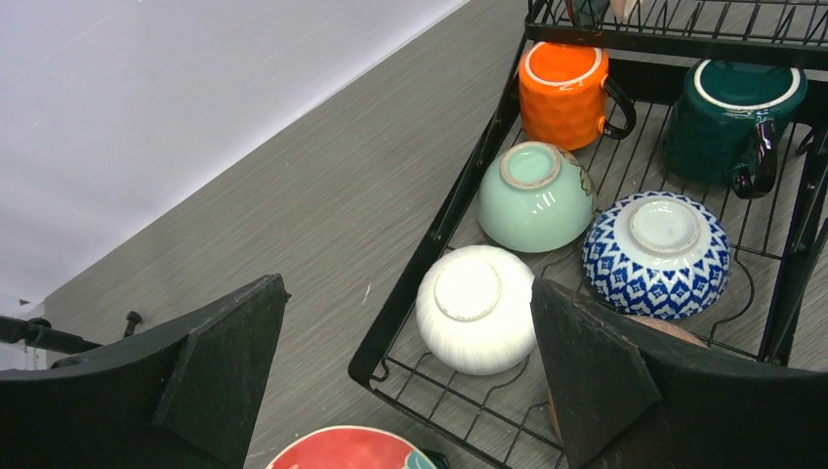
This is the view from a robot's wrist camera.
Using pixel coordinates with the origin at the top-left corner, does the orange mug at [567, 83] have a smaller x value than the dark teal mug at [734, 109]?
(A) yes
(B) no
(A) yes
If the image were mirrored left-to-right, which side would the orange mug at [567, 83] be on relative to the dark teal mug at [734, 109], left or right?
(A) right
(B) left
(A) right
